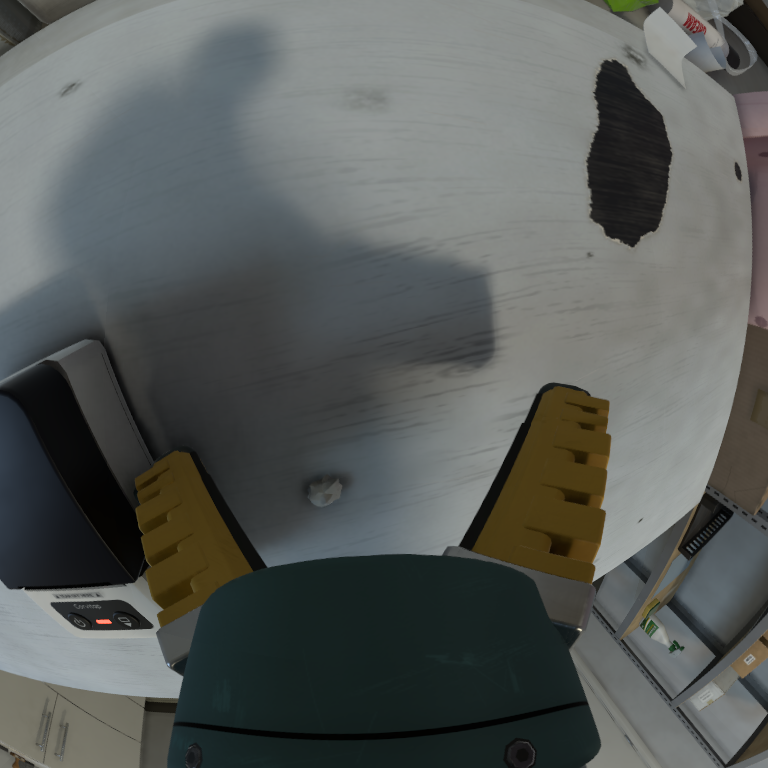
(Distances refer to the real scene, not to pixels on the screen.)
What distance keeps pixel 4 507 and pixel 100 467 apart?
41mm

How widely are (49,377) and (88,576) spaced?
0.216 ft

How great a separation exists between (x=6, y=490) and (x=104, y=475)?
37 millimetres

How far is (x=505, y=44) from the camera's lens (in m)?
0.103

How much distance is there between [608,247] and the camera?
15.1 centimetres

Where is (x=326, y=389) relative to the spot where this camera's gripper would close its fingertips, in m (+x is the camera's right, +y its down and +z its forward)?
(-0.017, -0.022, 0.023)

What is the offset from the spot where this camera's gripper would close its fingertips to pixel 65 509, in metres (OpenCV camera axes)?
(-0.085, 0.012, -0.047)

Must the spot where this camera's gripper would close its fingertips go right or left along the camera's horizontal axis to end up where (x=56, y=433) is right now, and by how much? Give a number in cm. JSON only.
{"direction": "left", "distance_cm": 8.5}

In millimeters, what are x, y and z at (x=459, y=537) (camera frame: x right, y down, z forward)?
(43, 88, 189)

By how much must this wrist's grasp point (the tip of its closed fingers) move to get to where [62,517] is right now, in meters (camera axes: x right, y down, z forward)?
(-0.088, 0.015, -0.046)

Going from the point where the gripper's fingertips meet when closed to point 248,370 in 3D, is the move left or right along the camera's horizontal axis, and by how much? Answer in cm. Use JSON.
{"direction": "left", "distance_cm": 4.6}

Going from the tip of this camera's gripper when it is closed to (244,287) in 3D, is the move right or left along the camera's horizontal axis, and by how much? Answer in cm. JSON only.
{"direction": "left", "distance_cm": 4.4}

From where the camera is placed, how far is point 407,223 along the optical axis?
0.410 feet

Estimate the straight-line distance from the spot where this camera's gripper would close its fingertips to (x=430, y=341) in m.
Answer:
0.055

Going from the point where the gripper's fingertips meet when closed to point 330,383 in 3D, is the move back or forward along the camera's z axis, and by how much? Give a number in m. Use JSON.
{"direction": "forward", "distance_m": 0.023}

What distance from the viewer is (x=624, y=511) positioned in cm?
24.1

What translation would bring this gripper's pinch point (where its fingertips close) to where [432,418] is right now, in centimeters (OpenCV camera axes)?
(2.7, -0.9, 4.0)

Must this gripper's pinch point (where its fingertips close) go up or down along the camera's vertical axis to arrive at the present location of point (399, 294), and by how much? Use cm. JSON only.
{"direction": "up", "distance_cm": 5.8}

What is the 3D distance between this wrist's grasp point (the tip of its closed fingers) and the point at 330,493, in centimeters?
4.3

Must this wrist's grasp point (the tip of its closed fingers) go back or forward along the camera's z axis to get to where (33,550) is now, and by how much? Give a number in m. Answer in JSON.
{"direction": "back", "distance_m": 0.047}
